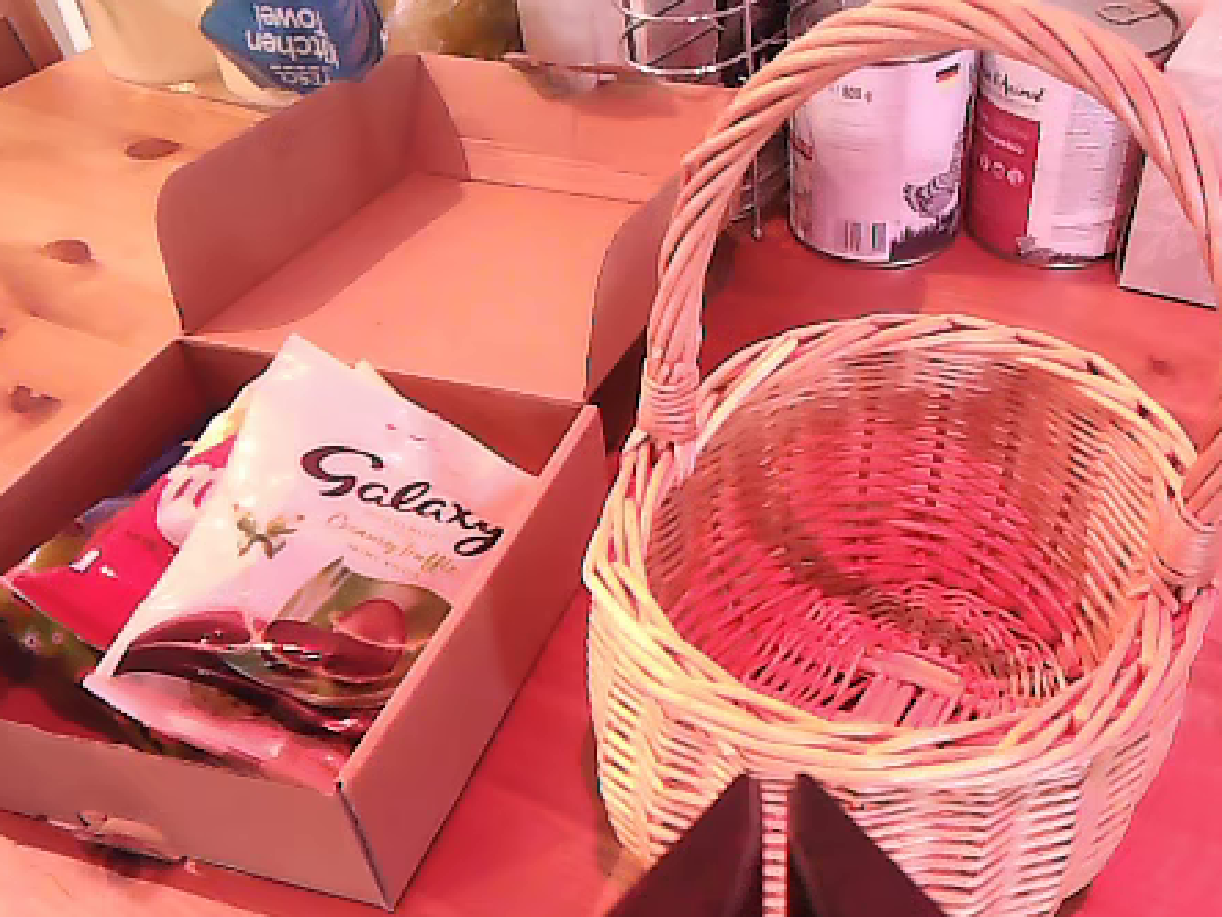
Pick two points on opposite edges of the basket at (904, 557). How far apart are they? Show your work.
Actual size ≈ 16.8 cm
Edges: (640, 419), (1215, 559)
Size in the image = √((1215 - 640)² + (559 - 419)²) = 592 px
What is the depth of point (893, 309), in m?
0.67
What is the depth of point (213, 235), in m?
0.55
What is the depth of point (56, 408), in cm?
61.7
